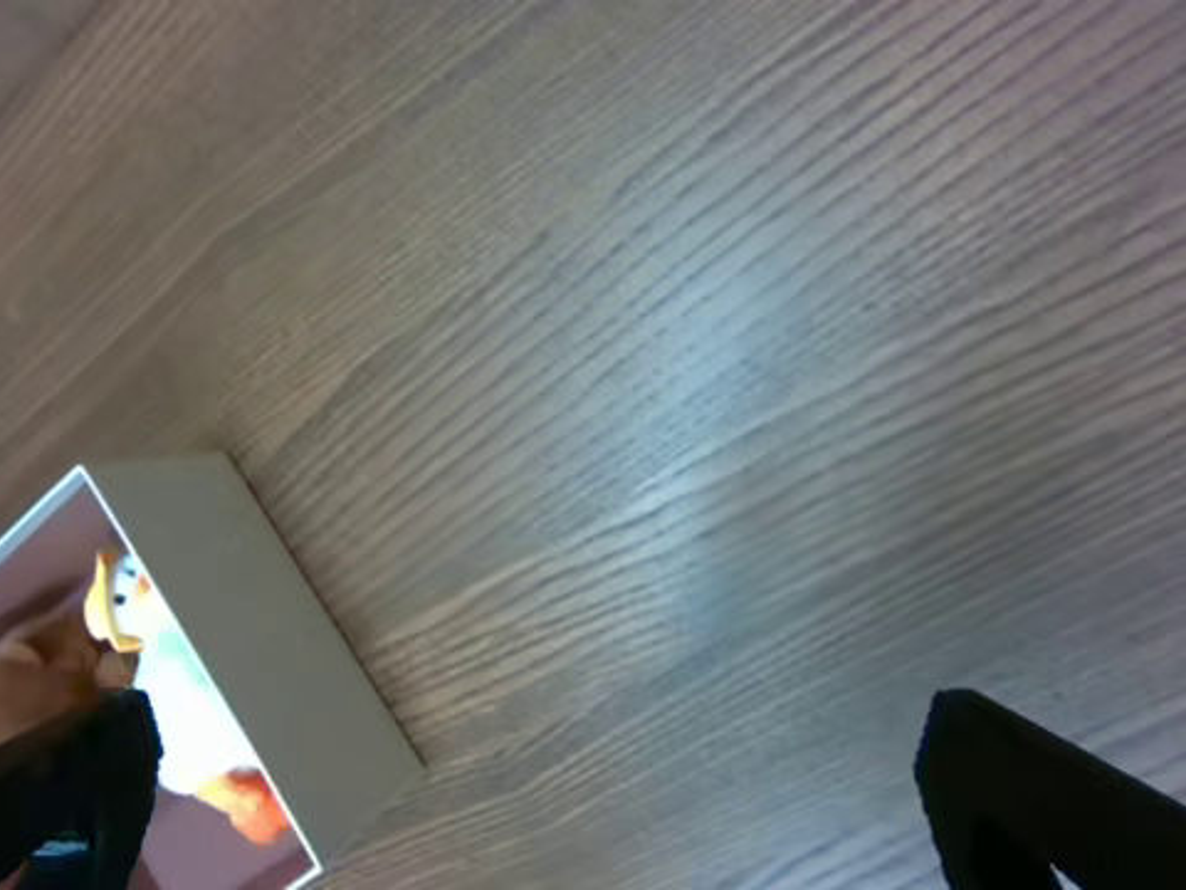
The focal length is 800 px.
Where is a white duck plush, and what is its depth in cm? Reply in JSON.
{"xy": [213, 775], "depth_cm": 34.9}
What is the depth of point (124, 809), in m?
0.090
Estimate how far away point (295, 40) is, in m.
0.395
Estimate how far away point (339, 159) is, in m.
0.389
